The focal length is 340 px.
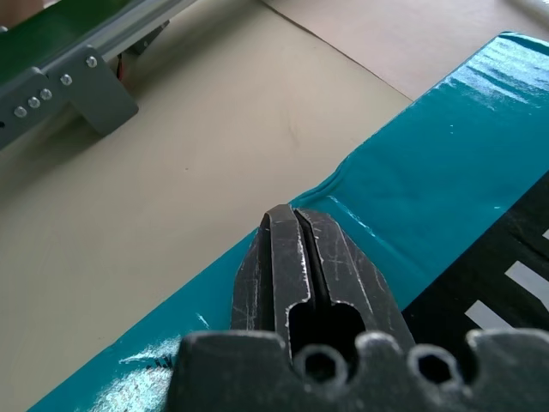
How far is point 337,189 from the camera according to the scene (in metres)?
0.119

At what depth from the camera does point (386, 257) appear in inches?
4.08

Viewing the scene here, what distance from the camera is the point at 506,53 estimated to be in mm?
137

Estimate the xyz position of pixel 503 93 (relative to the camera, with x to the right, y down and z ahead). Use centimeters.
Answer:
(8.5, -4.1, 12.5)

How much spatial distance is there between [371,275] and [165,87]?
0.803 ft

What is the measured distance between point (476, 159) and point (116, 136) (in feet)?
0.742

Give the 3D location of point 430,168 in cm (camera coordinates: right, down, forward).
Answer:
(5.4, -1.2, 11.5)

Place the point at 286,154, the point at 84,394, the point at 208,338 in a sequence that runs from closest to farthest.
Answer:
the point at 208,338
the point at 84,394
the point at 286,154

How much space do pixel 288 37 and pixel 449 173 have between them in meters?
0.195

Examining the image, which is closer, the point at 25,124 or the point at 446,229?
the point at 446,229

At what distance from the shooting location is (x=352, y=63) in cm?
22.8

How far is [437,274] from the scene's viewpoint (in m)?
0.101

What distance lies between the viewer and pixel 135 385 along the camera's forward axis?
0.304 ft

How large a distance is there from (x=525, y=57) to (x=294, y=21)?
0.181m

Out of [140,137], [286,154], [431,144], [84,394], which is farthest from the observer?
[140,137]

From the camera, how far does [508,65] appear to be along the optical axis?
133 mm

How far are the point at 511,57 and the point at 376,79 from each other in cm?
8.7

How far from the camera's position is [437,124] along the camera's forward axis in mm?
122

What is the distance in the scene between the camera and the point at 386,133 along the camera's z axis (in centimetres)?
12.5

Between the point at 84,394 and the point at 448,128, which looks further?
the point at 448,128

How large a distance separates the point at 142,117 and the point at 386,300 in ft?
0.772

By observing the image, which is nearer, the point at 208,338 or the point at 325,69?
the point at 208,338

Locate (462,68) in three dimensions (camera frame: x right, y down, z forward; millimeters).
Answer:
(77, -55, 136)
